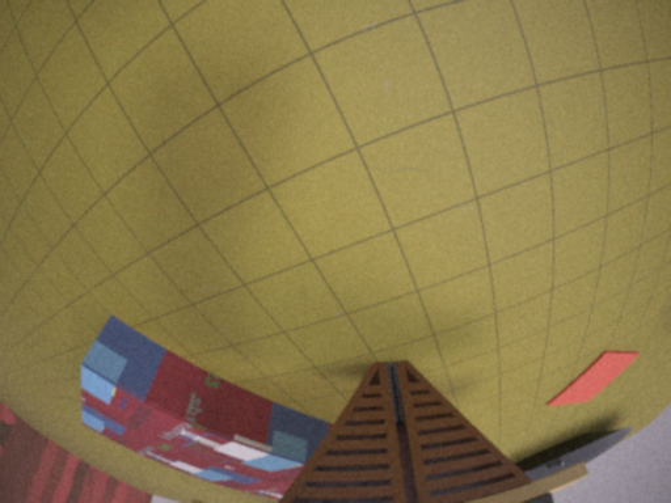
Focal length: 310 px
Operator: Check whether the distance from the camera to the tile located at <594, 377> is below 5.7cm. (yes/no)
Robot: no
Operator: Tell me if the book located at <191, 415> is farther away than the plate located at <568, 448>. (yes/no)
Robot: no
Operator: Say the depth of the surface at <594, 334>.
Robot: 0.107m.
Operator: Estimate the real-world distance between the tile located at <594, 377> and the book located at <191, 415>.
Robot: Roughly 0.220m in a straight line.
